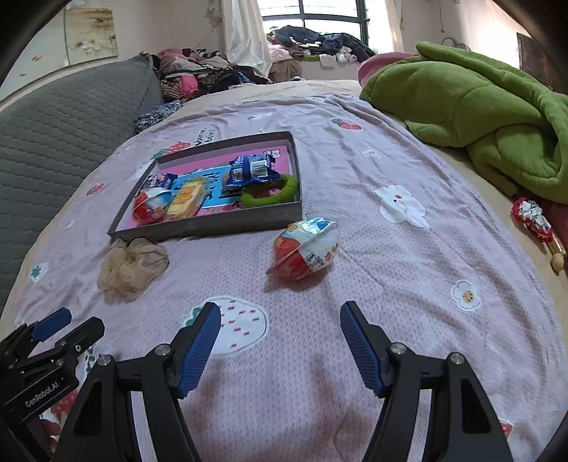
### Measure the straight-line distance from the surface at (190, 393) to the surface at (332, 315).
about 134 mm

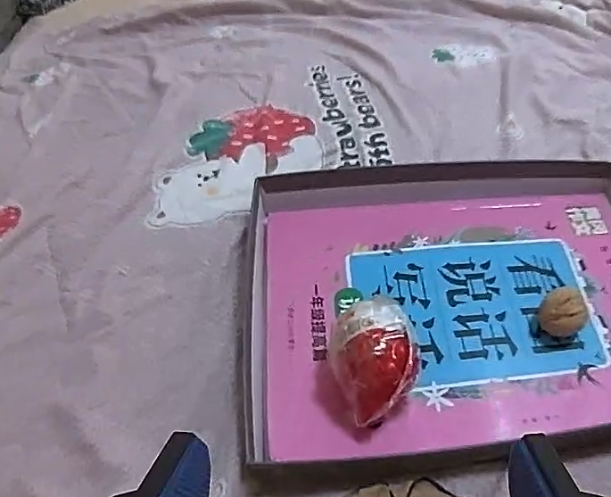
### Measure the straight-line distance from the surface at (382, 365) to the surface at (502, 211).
about 192 mm

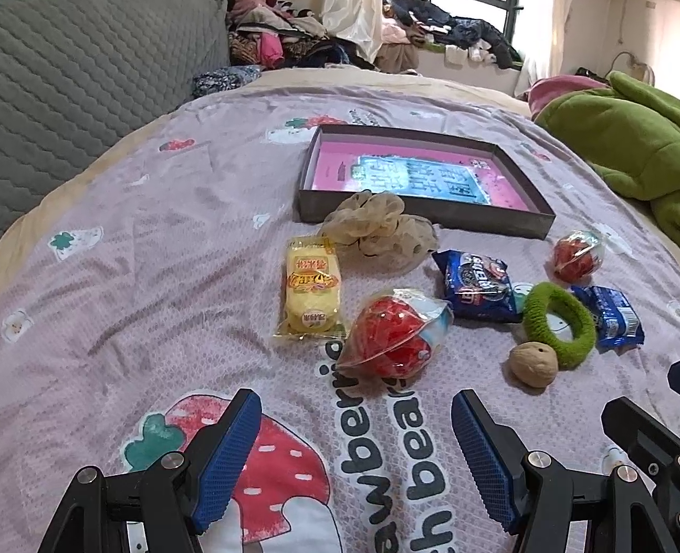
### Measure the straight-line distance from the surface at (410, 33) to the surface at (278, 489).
about 2931 mm

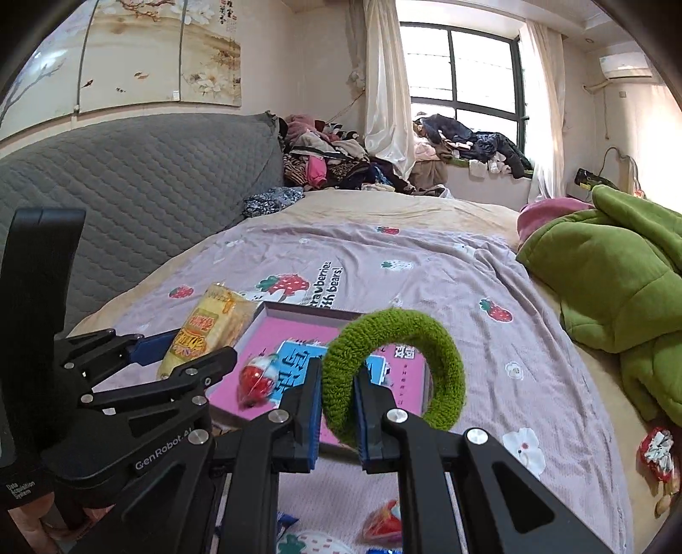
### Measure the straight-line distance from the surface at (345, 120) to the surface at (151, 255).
about 2195 mm

